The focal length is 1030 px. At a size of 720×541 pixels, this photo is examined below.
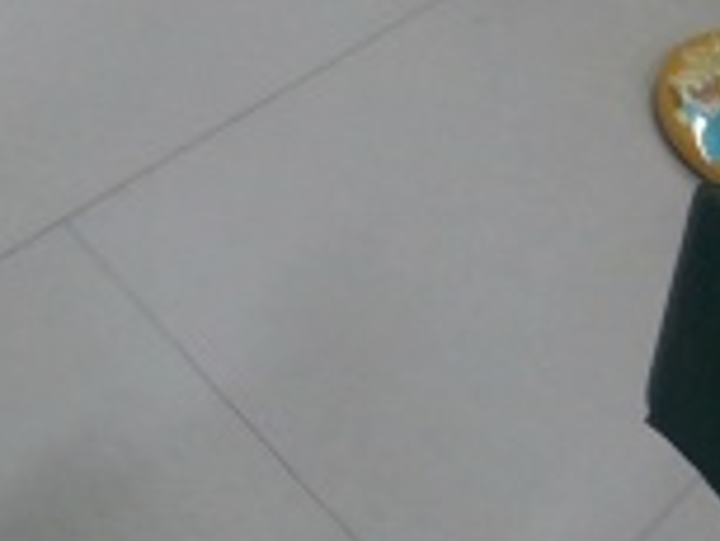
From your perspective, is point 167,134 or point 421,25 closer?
point 167,134

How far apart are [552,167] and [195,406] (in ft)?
0.267

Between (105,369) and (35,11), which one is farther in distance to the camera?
(35,11)

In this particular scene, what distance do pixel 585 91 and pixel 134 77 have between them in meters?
0.085

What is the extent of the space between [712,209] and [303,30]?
4.52 inches

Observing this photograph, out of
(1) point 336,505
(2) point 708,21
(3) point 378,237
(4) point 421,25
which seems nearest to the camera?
(1) point 336,505

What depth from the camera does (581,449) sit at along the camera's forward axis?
6.32 inches

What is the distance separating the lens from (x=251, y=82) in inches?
7.27

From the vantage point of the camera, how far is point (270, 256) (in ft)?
0.541

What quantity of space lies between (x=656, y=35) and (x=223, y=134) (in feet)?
0.306

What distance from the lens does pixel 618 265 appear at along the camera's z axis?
7.19 inches

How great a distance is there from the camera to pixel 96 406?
0.142 m

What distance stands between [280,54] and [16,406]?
3.35 inches

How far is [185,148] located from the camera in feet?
0.565

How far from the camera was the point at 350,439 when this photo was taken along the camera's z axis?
0.151 m

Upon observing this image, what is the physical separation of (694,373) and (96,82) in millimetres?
116

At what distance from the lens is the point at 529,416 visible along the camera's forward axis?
0.161 meters

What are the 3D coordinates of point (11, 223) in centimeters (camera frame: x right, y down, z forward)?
(-5.5, -0.8, 15.5)

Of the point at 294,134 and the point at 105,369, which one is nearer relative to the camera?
the point at 105,369

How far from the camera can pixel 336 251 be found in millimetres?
169

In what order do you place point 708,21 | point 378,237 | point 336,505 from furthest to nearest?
point 708,21 → point 378,237 → point 336,505

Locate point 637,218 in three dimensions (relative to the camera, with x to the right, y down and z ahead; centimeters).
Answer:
(4.6, -0.9, 19.0)

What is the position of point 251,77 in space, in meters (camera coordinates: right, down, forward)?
(-0.020, -0.034, 0.185)
